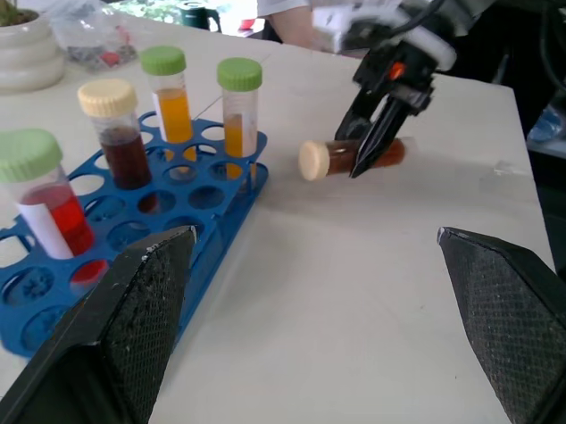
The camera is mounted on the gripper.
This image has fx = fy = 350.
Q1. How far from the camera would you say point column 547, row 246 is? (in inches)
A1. approx. 12.3 in

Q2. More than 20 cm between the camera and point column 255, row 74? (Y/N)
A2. Y

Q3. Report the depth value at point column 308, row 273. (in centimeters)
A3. approx. 27.3 cm

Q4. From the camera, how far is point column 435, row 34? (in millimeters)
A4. approx. 251 mm

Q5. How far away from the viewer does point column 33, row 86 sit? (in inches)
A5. approx. 18.2 in

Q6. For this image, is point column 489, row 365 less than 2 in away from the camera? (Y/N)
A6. N

